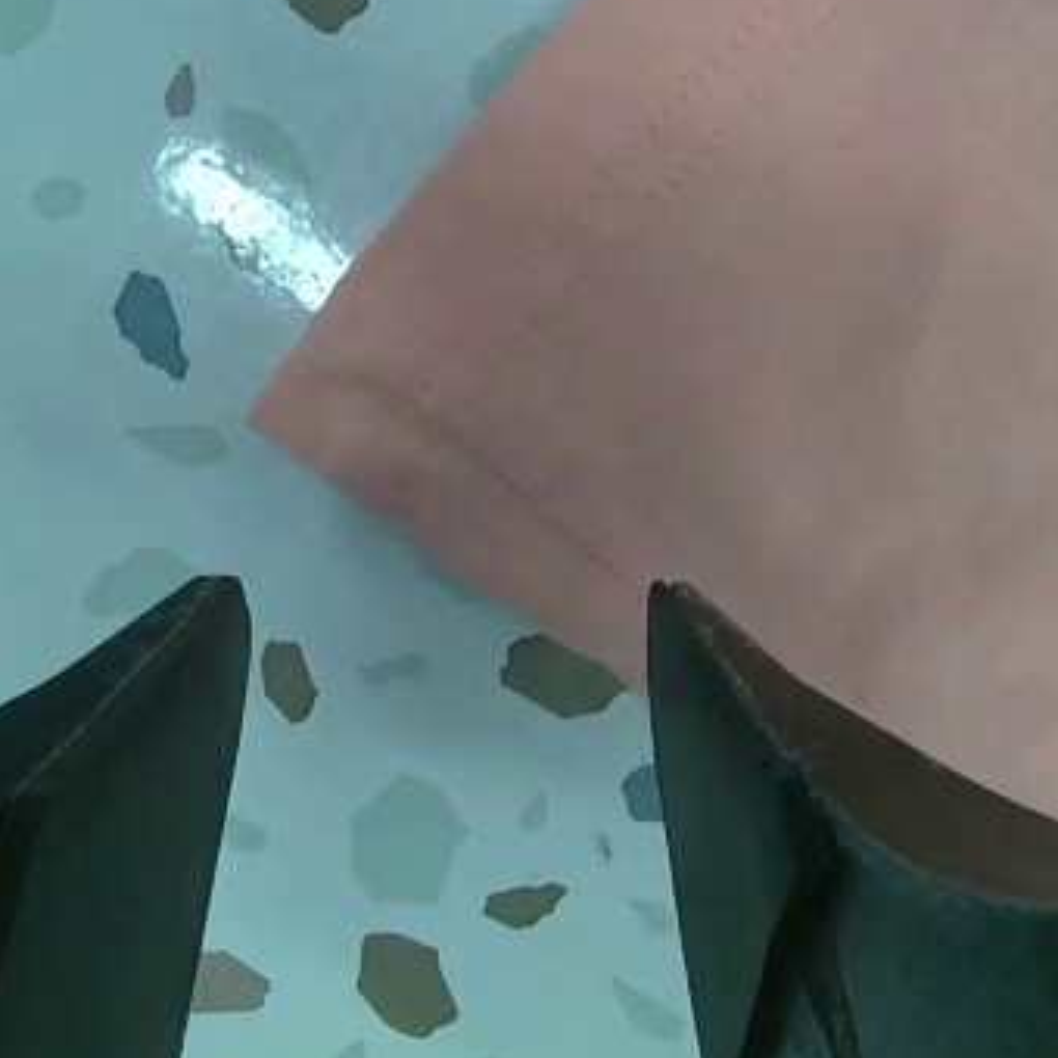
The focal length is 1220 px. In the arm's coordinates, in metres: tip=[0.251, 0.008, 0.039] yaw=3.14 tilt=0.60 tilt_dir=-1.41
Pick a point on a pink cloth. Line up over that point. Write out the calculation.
Pink cloth: at (963, 266)
Going straight down, the gripper lands at: (472, 527)
Error right in the picture ≈ 0.065 m
Error up in the picture ≈ 0.039 m
Picture right, in the arm's axes = (cos(yaw), sin(yaw)) = (cos(3.14), sin(3.14)) = (-1.000, 0.002)
Picture up, in the arm's axes = (-sin(yaw), cos(yaw)) = (-0.002, -1.000)
Move = error right × picture right + error up × picture up = 0.065 × (-1.000, 0.002) + 0.039 × (-0.002, -1.000) = (-0.065, -0.039) m
Goal = tip + move = (0.251, 0.008) + (-0.065, -0.039) = (0.186, -0.031) m
Length of the move = √((-0.065)² + (-0.039)²) = 0.076 m
Lined up before the move (within 0.02 m)? 0.076 ≥ 0.02, so no
